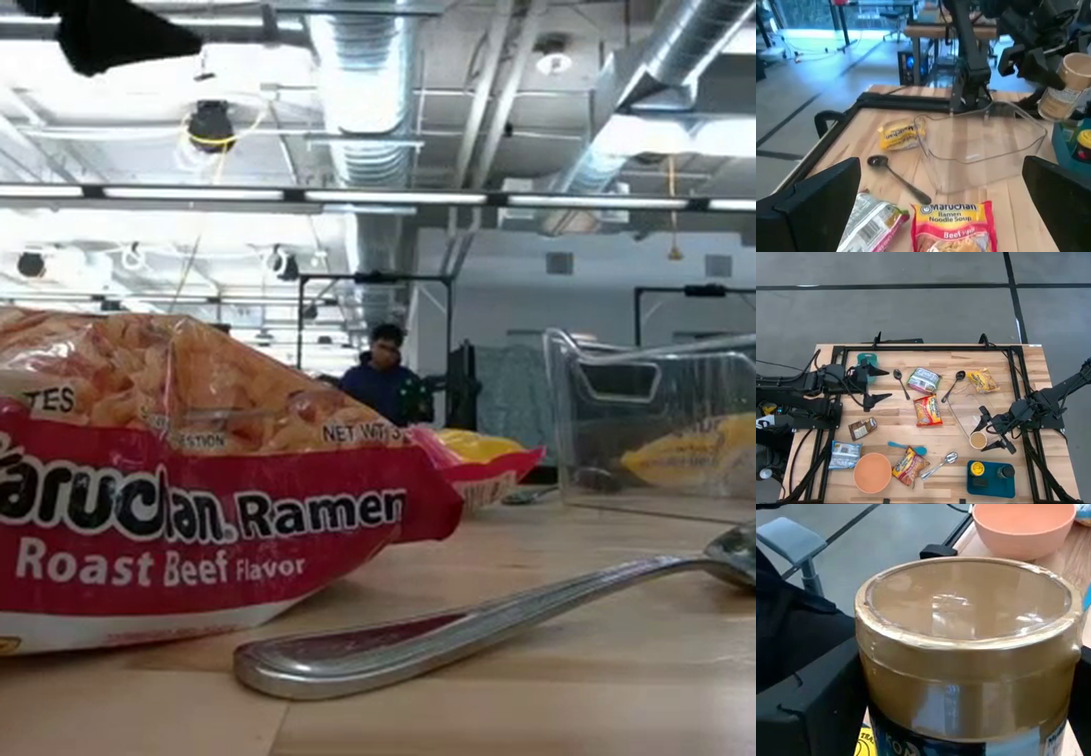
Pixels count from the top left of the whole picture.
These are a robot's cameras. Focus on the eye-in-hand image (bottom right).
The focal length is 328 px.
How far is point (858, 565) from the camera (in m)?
2.08
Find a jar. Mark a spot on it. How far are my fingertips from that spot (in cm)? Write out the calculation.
Where the fingertips would meet: pixel (965, 649), depth ~ 10.9 cm
Jar: pixel (966, 663), depth ~ 6.3 cm
Ahead = object depth - fingertip depth = 6.3 - 10.9 = -4.6 cm
Right of the fingertips ~ -0.4 cm
Down from the fingertips ~ -0.5 cm
Straight-line distance = sqrt(ahead**2 + right**2 + down**2) = sqrt((-4.6)**2 + (-0.4)**2 + (-0.5)**2) = 4.6 cm
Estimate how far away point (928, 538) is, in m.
2.21
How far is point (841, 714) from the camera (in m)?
0.08
